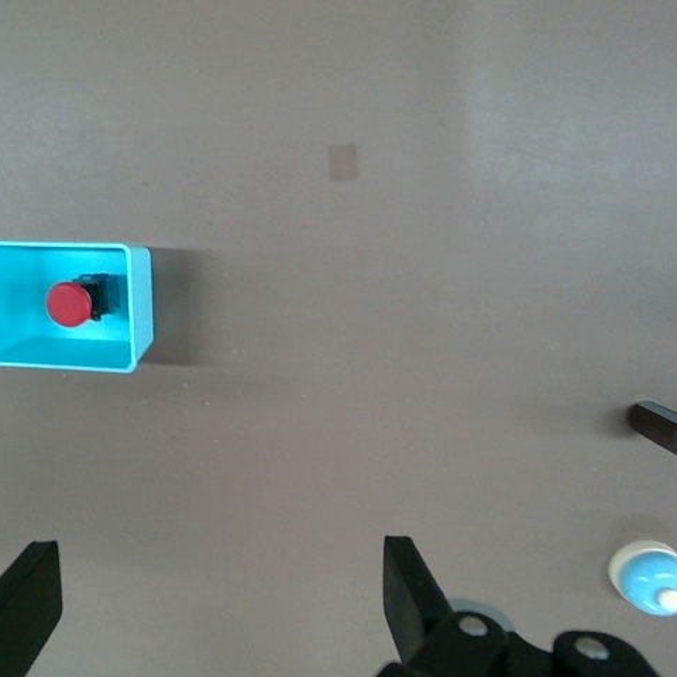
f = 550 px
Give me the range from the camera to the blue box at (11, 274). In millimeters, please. 504 millimeters.
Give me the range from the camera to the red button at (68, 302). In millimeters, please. 447 millimeters.
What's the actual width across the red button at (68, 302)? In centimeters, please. 3.7 centimeters.
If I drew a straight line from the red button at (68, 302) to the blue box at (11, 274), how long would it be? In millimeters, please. 98 millimeters.
